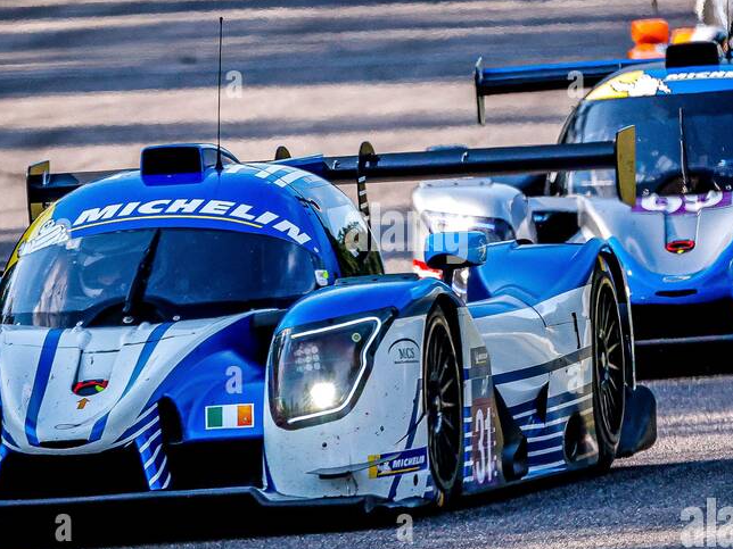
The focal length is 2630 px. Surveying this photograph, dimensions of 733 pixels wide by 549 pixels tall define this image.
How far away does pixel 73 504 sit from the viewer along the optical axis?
872 centimetres

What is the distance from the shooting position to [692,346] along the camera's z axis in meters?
12.3

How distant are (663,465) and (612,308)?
80cm

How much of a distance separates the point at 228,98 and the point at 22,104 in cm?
188

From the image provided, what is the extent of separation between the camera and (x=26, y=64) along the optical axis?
2558 cm

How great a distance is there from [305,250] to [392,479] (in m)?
1.52

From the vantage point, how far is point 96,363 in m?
9.35

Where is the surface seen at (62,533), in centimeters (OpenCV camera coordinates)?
(-103, 88, 894)

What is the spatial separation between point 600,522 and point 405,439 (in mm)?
915

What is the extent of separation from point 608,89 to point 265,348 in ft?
16.5

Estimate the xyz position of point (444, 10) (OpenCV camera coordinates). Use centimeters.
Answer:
(84, -285, 2838)

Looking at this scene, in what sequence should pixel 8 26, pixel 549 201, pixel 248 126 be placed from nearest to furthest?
pixel 549 201 < pixel 248 126 < pixel 8 26

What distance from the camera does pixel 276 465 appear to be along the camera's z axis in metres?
8.86

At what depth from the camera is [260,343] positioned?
31.3ft

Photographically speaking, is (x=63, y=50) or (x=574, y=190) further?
(x=63, y=50)

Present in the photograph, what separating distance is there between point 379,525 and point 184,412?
821mm

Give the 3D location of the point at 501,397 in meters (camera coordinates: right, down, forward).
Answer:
(0.51, 0.47, 9.98)

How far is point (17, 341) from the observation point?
961cm

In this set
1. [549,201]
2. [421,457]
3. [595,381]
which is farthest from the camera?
[549,201]

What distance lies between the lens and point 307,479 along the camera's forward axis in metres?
8.83

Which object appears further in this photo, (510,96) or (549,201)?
(510,96)

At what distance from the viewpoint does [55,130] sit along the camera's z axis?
22314 millimetres

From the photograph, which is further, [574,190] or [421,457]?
[574,190]
